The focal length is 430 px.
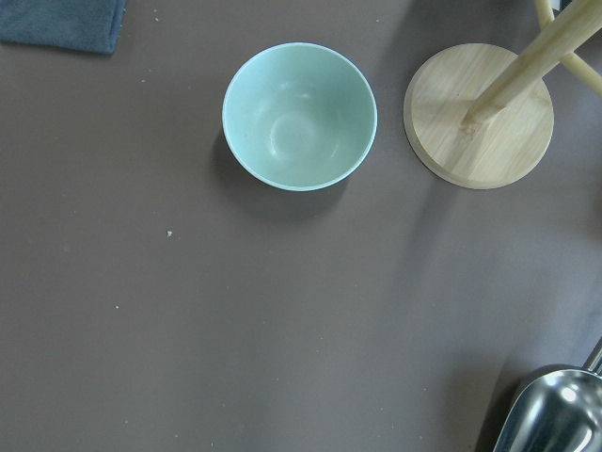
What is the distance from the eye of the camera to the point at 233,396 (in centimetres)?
39.4

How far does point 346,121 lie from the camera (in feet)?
1.339

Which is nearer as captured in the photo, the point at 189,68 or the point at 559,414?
the point at 559,414

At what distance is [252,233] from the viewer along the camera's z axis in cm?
41.7

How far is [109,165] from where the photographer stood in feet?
1.384

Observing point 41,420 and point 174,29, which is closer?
point 41,420

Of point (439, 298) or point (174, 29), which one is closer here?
point (439, 298)

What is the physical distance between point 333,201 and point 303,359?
152mm

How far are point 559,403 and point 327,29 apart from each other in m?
0.414

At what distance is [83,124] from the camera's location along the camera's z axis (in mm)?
427

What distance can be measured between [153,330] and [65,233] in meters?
0.126

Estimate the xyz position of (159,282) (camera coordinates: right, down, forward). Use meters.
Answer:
(-0.134, 0.054, 0.407)

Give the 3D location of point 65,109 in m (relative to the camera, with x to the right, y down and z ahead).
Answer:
(-0.234, -0.113, 0.429)

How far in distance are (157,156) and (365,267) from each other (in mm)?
228

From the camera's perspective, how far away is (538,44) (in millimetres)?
308

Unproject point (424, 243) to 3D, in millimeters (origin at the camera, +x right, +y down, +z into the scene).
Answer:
(118, 18, 420)

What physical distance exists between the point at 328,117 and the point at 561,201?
0.803ft

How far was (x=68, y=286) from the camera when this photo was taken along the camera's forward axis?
404 millimetres

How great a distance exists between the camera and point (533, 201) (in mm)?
429

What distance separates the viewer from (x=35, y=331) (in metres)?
0.398

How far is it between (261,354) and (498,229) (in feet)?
0.844
